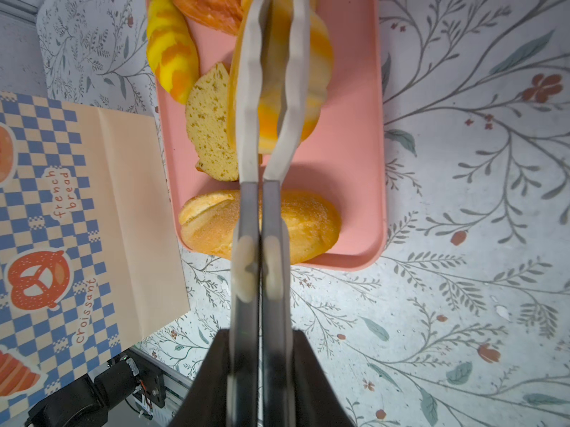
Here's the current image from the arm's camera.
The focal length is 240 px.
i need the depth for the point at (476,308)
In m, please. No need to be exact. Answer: I'd say 0.19 m.
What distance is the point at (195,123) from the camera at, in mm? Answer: Its depth is about 260 mm.
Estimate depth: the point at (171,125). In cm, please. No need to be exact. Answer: 31 cm, roughly.
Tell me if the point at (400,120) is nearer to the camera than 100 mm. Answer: no
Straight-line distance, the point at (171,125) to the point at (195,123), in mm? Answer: Just about 75 mm.
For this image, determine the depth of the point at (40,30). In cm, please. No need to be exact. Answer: Depth: 48 cm.
